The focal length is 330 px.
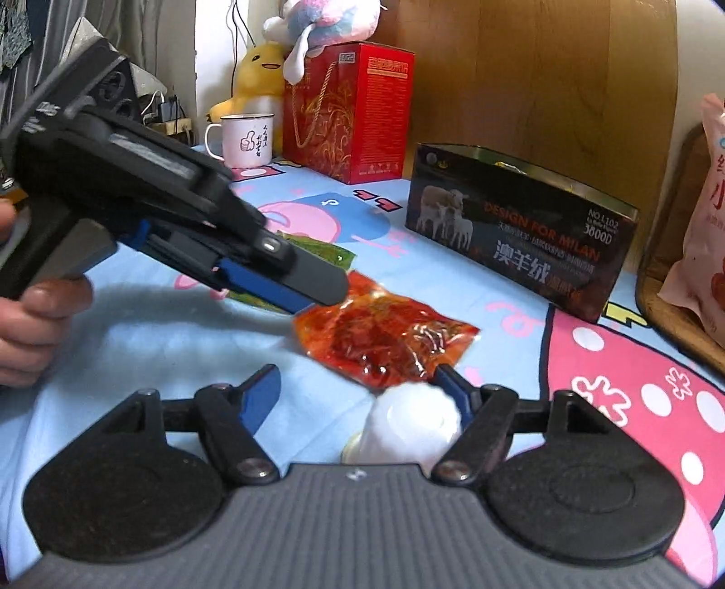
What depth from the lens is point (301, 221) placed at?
0.311 meters

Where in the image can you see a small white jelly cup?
[408, 426]

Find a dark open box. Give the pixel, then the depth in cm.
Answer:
(521, 236), 22.6 cm

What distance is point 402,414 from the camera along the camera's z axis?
87 millimetres

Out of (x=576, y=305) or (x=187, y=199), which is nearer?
(x=187, y=199)

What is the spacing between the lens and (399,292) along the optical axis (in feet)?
0.723

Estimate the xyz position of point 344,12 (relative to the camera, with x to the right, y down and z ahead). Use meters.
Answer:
(-0.013, -0.372, 0.341)

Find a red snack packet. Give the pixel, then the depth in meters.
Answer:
(385, 338), 0.164 meters

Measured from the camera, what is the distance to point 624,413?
0.131 metres

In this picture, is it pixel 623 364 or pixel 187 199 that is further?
pixel 623 364

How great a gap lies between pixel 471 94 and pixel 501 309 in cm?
32.1

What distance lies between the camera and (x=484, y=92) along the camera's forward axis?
35.7 centimetres

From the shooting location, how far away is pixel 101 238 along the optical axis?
0.111 metres

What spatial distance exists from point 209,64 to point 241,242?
79.1cm

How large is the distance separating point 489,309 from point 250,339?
0.149 meters

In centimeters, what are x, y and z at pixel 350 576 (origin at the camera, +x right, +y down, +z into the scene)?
(0.0, 3.8, 3.2)

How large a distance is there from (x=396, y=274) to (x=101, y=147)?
0.653 ft

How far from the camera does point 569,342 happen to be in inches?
7.18

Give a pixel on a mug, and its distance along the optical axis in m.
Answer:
(245, 141), 0.453 m

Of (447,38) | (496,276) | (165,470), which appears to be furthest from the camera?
(447,38)

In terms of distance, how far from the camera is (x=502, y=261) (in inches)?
9.67

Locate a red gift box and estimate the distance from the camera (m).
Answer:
(349,109), 0.379 m
